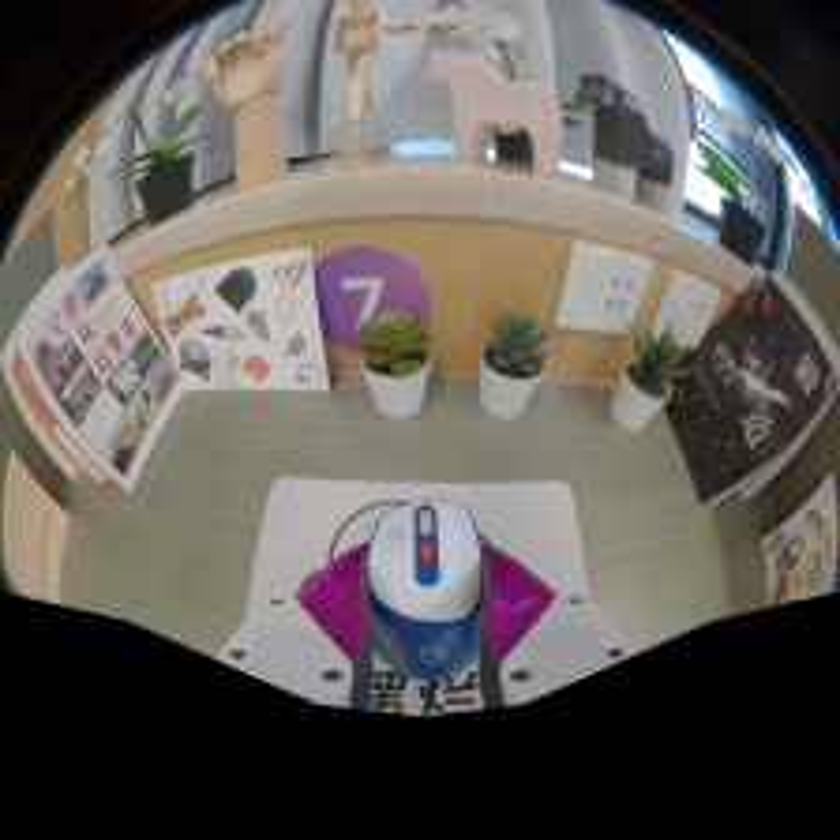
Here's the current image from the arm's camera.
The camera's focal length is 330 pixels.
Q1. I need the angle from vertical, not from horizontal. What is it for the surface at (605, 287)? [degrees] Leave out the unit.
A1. 2

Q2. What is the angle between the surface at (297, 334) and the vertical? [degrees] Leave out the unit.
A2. 10

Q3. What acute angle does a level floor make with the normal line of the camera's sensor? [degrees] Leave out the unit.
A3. 51

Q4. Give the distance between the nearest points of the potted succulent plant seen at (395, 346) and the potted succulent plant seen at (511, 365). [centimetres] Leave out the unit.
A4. 4.5

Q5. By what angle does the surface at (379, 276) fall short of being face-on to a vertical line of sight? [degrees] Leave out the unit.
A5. 87

